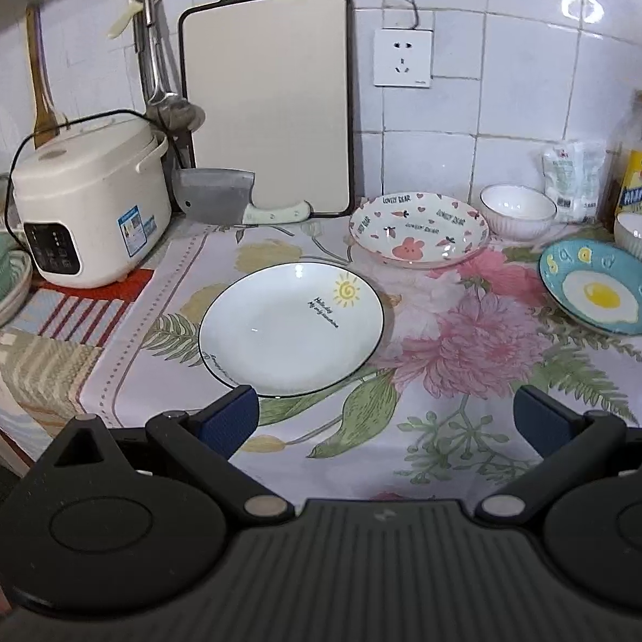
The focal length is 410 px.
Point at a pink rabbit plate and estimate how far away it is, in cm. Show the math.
Location: (418, 228)
Opposite edges: (349, 230), (489, 230)
Apparent span = 489 - 349 = 140 px
Physical span ≈ 20.2 cm
Depth = focal length * physical span / apparent span = 410 * 20.2 / 140 = 59.2 cm
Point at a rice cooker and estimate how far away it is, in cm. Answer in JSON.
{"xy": [87, 193], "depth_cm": 41.7}
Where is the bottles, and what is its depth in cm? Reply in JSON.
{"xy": [640, 181], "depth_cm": 55.9}
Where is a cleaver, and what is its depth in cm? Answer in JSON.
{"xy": [220, 204], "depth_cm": 62.9}
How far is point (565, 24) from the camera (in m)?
0.469
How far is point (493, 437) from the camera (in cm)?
35.1
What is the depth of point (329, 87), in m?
0.540
